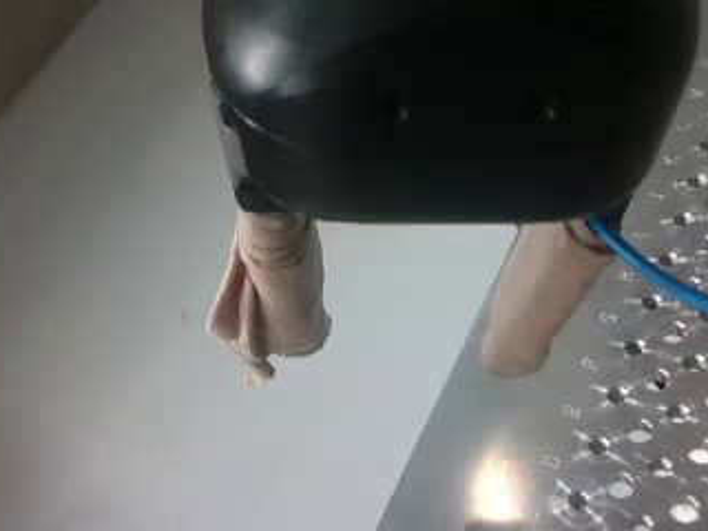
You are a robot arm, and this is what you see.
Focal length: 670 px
Tell me how far it is between the spot at pixel (69,209) and the spot at pixel (436,357). I need it in metres. Reply in plain English. Answer: I get 1.04 m.
Distance between the spot at pixel (381,255) and the spot at pixel (698,158) please
I need it in metres. Reply in plain English. Answer: Somewhere around 0.95 m.
How far from the camera would you say the spot at pixel (80,246) is (metres)? Reply in plain English. Answer: Roughly 1.55 m from the viewpoint.
Determine whether the spot at pixel (698,158) is located at a distance greater than 0.1 m from the camera. Yes or no? Answer: yes
I'm trying to figure out if the spot at pixel (436,357) or the spot at pixel (89,209) is closer to the camera. Which? Reply in plain English. Answer: The spot at pixel (436,357), by the look of it.
What is the depth value of the spot at pixel (69,209) (metres)? Reply in plain English. Answer: 1.65 m from the camera.
Measured from the camera, is the spot at pixel (105,200) farther than the spot at pixel (381,255)? Yes or no? Answer: yes
